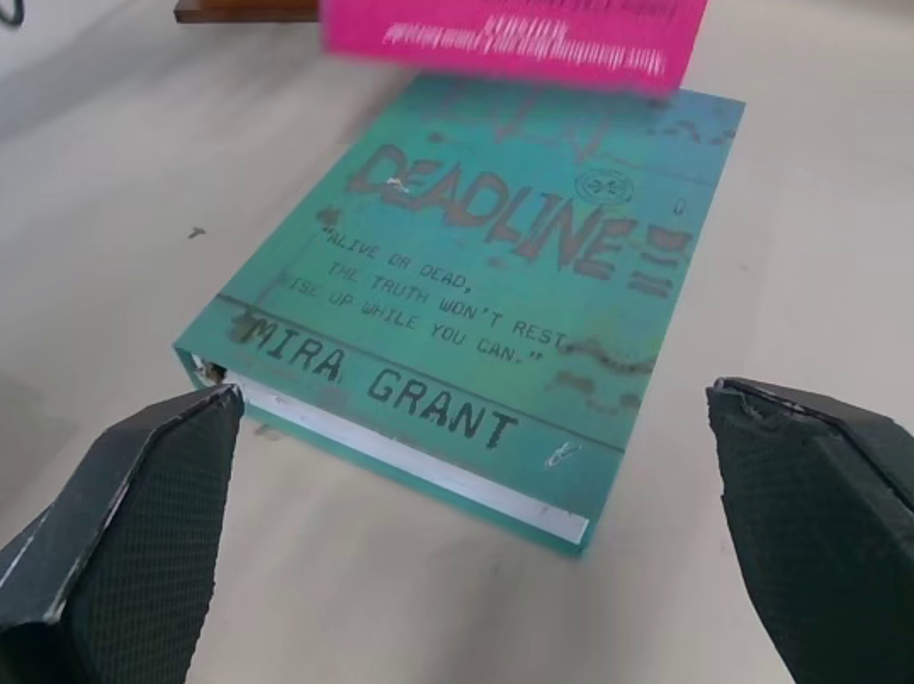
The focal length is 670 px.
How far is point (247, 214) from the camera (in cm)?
33.8
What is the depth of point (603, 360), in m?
0.235
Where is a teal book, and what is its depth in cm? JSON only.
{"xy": [449, 321], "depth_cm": 25.2}
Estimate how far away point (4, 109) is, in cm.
41.2
